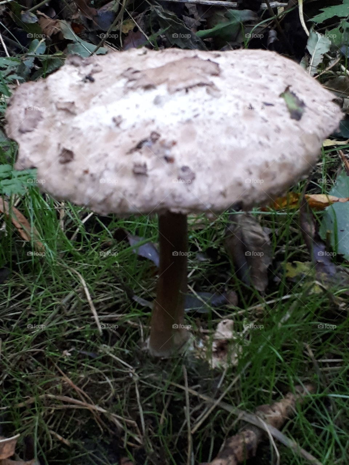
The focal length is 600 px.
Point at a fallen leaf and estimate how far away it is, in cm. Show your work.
Location: (248, 250)
Edge pixels: (239, 213), (261, 291)
Size in pixels = sqrt((261 - 239)^2 + (291 - 213)^2) = 81 px
True size: about 5.1 cm
Distance from the camera = focal length * true size / size in pixels = 600 * 5.1 / 81 = 37.8 cm
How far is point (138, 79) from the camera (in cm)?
27.2
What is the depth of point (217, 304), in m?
0.36
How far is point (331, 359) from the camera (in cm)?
33.2
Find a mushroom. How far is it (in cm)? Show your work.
Location: (171, 144)
Edge pixels: (17, 157), (336, 127)
Size in pixels = sqrt((336 - 17)^2 + (157 - 127)^2) = 320 px
True size: about 13.9 cm
Distance from the camera = focal length * true size / size in pixels = 600 * 13.9 / 320 = 26.1 cm
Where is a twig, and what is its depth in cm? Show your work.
Location: (88, 298)
Edge pixels: (73, 267), (102, 333)
Size in pixels = sqrt((102 - 73)^2 + (333 - 267)^2) = 72 px
True size: about 4.3 cm
Distance from the camera = focal length * true size / size in pixels = 600 * 4.3 / 72 = 35.8 cm
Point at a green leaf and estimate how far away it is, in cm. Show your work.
Location: (228, 25)
Edge pixels: (201, 38), (253, 12)
Size in pixels = sqrt((253 - 201)^2 + (38 - 12)^2) = 58 px
True size: about 4.8 cm
Distance from the camera = focal length * true size / size in pixels = 600 * 4.8 / 58 = 49.7 cm
